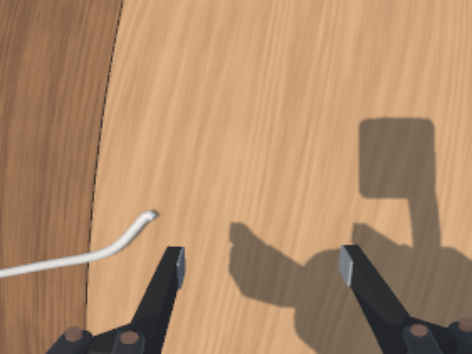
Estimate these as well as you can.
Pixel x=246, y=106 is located 10.0 centimetres from the end effector's fingertips.
